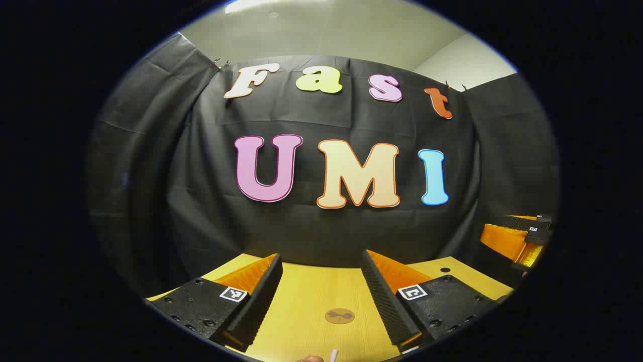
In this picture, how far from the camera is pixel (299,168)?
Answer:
570 millimetres.
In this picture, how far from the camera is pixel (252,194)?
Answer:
564 millimetres.
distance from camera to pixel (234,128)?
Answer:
581 millimetres.
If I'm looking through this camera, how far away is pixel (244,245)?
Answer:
573 millimetres.
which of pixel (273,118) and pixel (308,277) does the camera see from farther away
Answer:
Pixel (273,118).
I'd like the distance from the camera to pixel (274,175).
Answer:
571 millimetres.
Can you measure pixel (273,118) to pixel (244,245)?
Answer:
606 millimetres.
